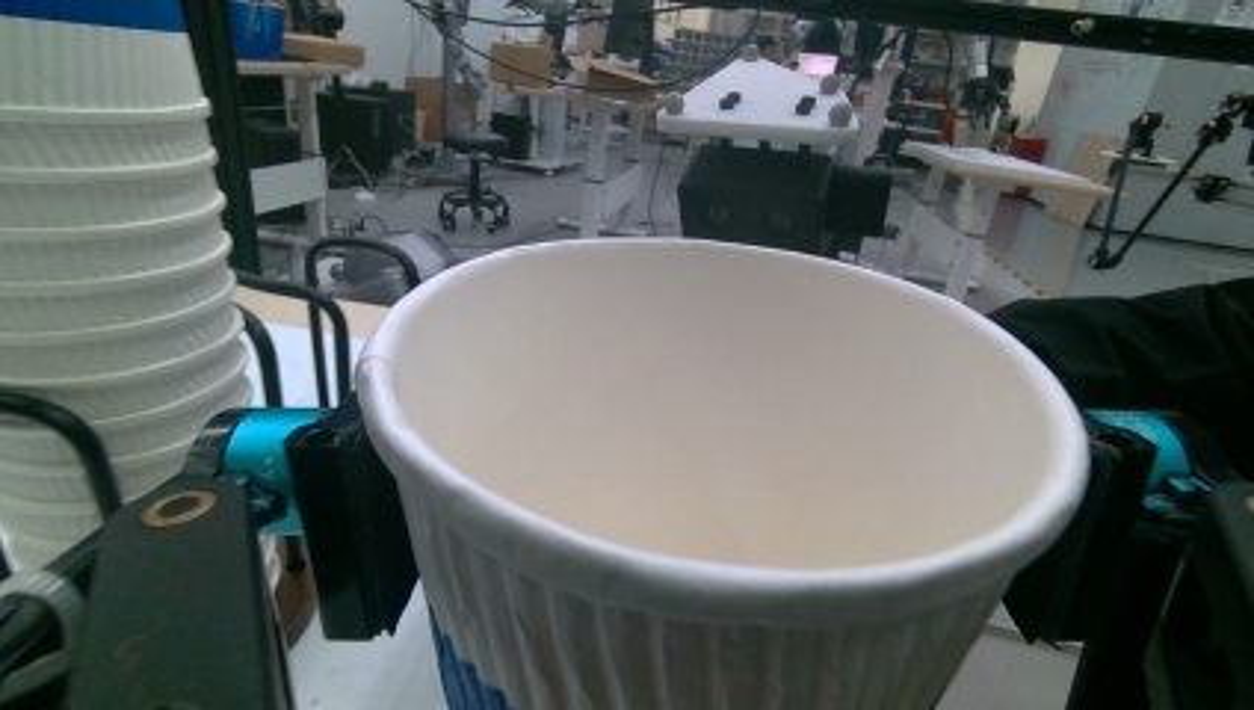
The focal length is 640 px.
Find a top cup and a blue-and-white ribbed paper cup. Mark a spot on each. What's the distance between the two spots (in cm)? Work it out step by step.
Top cup: at (99, 60), depth ≈ 16.7 cm
Blue-and-white ribbed paper cup: at (663, 510), depth ≈ 10.3 cm
Offset in the image plane ≈ 17.7 cm
Depth offset = 16.7 - 10.3 = 6.4 cm
Straight-line distance = √(offset in the image plane² + depth offset²) = √(17.7² + 6.4²) = 18.8 cm
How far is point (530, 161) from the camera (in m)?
4.532
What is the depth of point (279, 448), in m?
0.072
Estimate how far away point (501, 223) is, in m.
3.304
